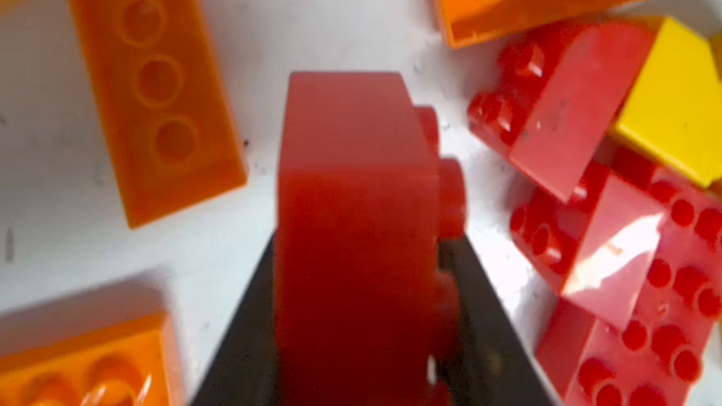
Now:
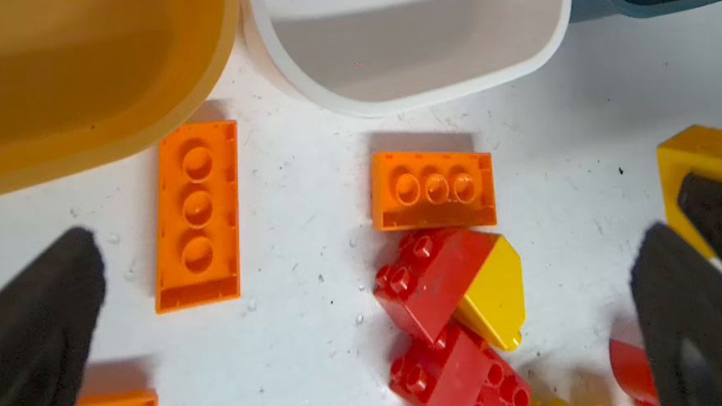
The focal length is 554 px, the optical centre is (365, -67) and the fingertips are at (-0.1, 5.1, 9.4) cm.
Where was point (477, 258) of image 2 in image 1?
[627, 63]
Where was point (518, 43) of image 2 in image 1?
out of view
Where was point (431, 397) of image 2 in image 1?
[573, 268]
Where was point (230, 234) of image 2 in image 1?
[215, 103]
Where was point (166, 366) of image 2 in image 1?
[183, 275]
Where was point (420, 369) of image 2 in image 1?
[549, 231]
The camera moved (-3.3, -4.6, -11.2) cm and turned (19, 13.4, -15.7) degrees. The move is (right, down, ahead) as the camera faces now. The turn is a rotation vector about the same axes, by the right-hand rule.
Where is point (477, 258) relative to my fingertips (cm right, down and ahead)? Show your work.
In image 1: (627, 63)
Lens distortion: small, but non-square pixels can throw off triangulation
Depth ≈ 24.6 cm
Right of the camera ≈ 5.0 cm
Down from the camera ≈ 13.5 cm
Offset = (right, down, depth) - fingertips = (5.0, 13.5, 24.6) - (-0.1, 5.1, 9.4) = (5.1, 8.4, 15.2) cm
Would the fingertips close on that exact spot? no
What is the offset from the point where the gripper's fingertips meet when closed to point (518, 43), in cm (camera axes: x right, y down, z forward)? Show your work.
In image 1: out of view, so can't triangulate
Depth ≈ 27.6 cm
Right of the camera ≈ 7.6 cm
Down from the camera ≈ 5.1 cm
Offset = (right, down, depth) - fingertips = (7.6, 5.1, 27.6) - (-0.1, 5.1, 9.4) = (7.7, 0.0, 18.2) cm
Would the fingertips close on that exact spot? no
